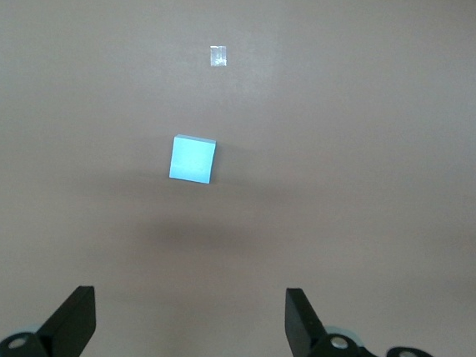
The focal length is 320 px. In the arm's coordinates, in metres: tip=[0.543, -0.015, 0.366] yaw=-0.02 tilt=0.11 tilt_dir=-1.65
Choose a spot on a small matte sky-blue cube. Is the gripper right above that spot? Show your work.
Small matte sky-blue cube: at (191, 162)
Going straight down, the gripper lands at: (206, 171)
Offset right in the image ~ -0.021 m
Offset up in the image ~ 0.015 m
Image right, in the arm's axes = (cos(yaw), sin(yaw)) = (cos(-0.02), sin(-0.02)) = (1.000, -0.020)
Image up, in the arm's axes = (-sin(yaw), cos(yaw)) = (0.020, 1.000)
Move = offset right * image right + offset up * image up = -0.021 * (1.000, -0.020) + 0.015 * (0.020, 1.000) = (-0.021, 0.015) m
New position = tip + move = (0.543, -0.015) + (-0.021, 0.015) = (0.522, 0.000) m
Distance to move = sqrt((-0.021)**2 + 0.015**2) = 0.026 m
Lined up (within 0.02 m)? 0.026 >= 0.02, so no
